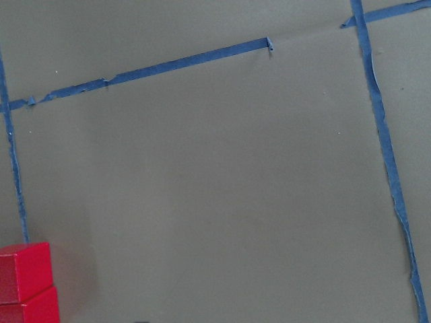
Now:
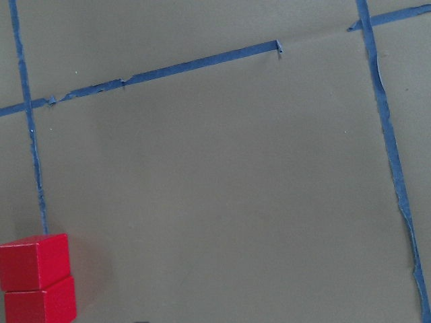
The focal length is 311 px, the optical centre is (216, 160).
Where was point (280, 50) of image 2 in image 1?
[271, 48]
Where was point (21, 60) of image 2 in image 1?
out of view
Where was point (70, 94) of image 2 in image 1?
[50, 95]
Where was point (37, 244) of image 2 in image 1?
[15, 255]
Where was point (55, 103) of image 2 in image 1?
[35, 104]
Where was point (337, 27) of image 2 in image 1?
[329, 24]
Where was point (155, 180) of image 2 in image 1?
[141, 184]
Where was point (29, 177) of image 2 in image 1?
[8, 183]
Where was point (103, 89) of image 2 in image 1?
[85, 90]
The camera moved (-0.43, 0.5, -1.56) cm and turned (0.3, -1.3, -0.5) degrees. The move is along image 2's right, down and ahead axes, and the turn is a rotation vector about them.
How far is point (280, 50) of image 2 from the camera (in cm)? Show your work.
Same point in image 1: (271, 48)
Lens distortion: small
Corrected for the turn = (271, 48) rotated by (-0.3, 1.3, 0.5) degrees = (279, 50)
Shift in x = 279 − 280 = -1 px, too small to triangulate
Estimated depth ≈ 33.1 cm
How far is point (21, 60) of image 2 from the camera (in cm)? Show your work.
Same point in image 1: out of view, so can't triangulate
Estimated depth ≈ 38.6 cm
